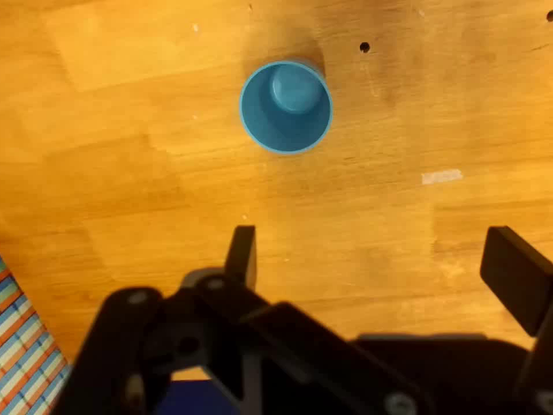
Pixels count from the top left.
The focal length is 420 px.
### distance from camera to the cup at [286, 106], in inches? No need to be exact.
The cup at [286, 106] sits about 18 inches away.

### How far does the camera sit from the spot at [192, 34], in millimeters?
Roughly 450 millimeters.

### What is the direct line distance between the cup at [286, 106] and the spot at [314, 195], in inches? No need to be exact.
5 inches

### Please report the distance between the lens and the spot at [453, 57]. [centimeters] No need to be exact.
The depth is 41 centimeters.

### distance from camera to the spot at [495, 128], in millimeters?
439 millimeters or so.

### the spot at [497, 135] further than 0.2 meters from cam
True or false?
true

